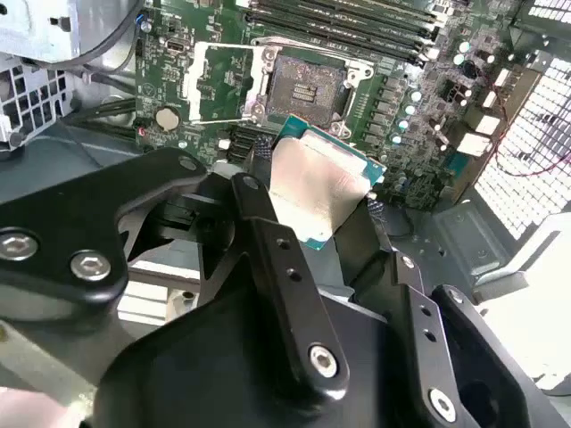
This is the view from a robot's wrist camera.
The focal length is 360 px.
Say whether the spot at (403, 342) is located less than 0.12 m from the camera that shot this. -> yes
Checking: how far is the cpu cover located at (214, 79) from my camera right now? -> It's 0.302 m away.
